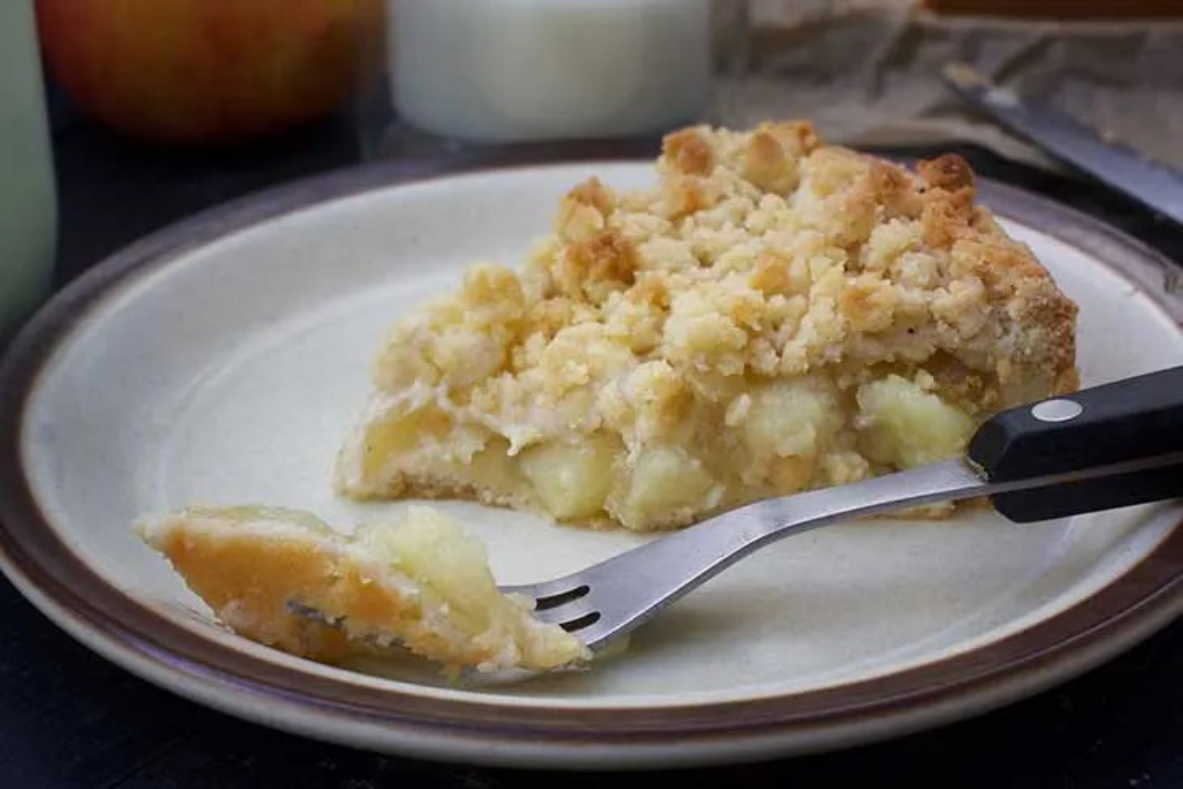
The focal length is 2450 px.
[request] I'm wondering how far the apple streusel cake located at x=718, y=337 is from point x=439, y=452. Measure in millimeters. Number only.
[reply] 50
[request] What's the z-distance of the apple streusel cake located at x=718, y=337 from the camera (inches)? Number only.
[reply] 14.7
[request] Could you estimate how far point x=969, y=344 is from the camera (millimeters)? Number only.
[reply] 379
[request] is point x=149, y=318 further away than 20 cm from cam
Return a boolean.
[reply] true
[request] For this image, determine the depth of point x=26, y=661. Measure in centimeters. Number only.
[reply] 35.7
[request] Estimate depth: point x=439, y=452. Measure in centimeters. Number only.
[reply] 39.0
